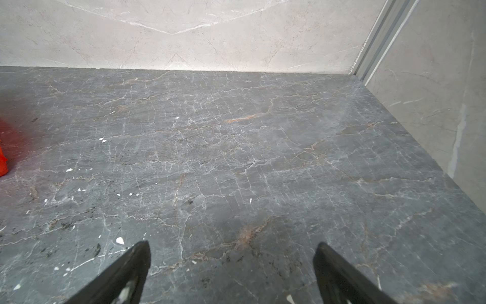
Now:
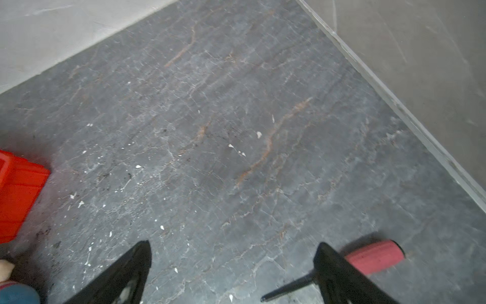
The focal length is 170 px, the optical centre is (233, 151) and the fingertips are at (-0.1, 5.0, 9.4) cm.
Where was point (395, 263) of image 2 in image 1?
out of view
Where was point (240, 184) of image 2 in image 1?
out of view
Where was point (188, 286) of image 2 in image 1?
out of view
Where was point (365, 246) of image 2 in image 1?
out of view
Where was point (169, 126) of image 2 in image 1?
[199, 200]
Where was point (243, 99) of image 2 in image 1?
[325, 219]
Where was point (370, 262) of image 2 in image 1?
out of view
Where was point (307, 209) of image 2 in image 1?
out of view
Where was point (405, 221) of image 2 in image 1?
out of view
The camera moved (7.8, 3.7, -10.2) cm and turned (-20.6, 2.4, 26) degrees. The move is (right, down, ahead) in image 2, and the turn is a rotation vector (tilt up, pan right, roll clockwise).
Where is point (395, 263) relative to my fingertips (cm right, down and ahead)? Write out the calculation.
In image 1: out of view, so can't triangulate
Depth by eye ≈ 18.1 cm
Right of the camera ≈ 17.3 cm
Down from the camera ≈ 11.2 cm
Offset = (right, down, depth) - fingertips = (17.3, 11.2, 18.1) - (-0.1, 5.0, 9.4) = (17.4, 6.2, 8.7) cm
Is that point where the fingertips would close? no
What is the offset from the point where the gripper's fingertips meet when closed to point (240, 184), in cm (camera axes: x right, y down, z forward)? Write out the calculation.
In image 1: out of view, so can't triangulate
Depth by eye ≈ 24.9 cm
Right of the camera ≈ 1.0 cm
Down from the camera ≈ 4.6 cm
Offset = (right, down, depth) - fingertips = (1.0, 4.6, 24.9) - (-0.1, 5.0, 9.4) = (1.1, -0.4, 15.5) cm
Is that point where the fingertips would close? no
